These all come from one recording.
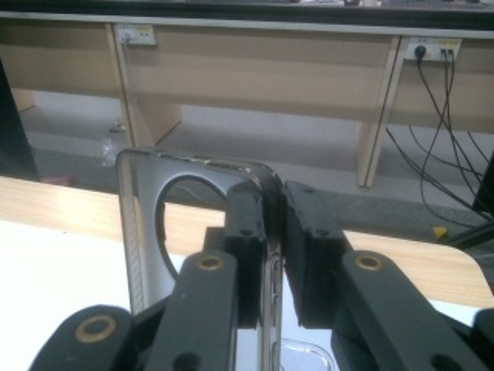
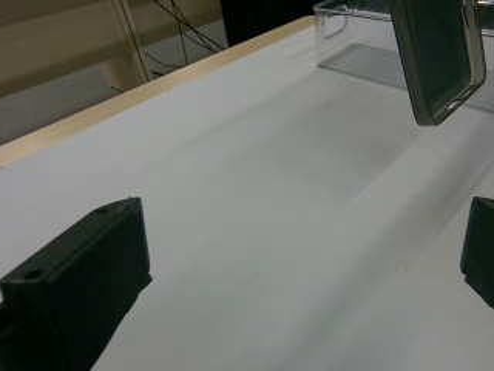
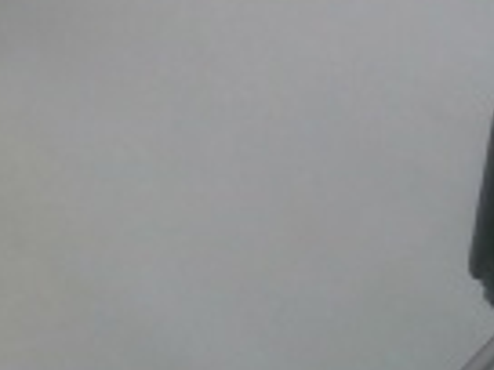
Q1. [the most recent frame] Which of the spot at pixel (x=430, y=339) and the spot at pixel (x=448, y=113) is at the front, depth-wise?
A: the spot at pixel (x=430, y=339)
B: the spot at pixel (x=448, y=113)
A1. A

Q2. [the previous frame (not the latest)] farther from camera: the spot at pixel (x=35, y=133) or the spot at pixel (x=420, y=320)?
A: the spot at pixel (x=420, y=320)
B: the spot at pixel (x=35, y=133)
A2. B

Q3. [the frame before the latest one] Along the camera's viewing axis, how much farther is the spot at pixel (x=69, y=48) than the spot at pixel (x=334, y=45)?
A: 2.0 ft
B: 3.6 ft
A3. B

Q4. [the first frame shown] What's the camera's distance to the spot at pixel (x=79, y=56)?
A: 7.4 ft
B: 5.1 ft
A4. B

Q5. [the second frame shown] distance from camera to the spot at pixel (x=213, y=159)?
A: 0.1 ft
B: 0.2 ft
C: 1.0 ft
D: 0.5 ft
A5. C

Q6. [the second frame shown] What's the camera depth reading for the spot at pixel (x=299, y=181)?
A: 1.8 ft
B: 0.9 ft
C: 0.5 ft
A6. B

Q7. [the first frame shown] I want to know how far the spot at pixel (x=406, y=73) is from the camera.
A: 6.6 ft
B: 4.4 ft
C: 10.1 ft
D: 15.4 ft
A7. B

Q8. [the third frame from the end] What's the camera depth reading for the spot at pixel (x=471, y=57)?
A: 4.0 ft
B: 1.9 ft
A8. A

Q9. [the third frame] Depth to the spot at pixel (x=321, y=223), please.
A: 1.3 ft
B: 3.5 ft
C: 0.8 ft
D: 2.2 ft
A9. C

